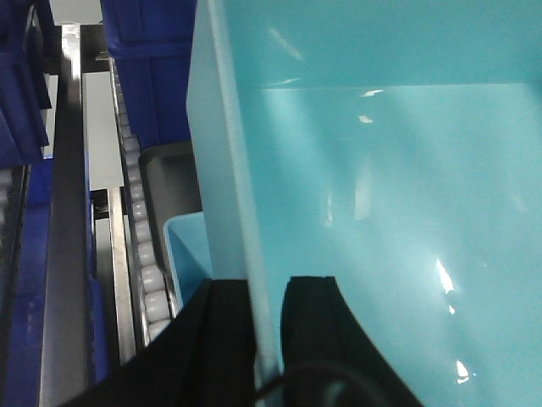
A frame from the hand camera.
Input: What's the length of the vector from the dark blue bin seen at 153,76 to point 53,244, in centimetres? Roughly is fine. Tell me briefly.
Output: The dark blue bin seen at 153,76 and point 53,244 sit about 25cm from each other.
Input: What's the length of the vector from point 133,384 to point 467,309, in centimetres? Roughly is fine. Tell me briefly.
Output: Point 133,384 and point 467,309 sit about 20cm from each other.
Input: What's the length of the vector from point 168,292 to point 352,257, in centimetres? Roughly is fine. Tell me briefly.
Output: Point 168,292 and point 352,257 sit about 32cm from each other.
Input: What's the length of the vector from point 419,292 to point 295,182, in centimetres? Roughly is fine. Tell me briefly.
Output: Point 419,292 and point 295,182 sit about 9cm from each other.
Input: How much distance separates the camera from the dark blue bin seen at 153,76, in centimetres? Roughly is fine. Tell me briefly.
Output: Along the camera's viewing axis, the dark blue bin seen at 153,76 is 58cm out.
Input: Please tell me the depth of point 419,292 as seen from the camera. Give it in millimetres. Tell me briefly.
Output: Point 419,292 appears at a camera distance of 221mm.
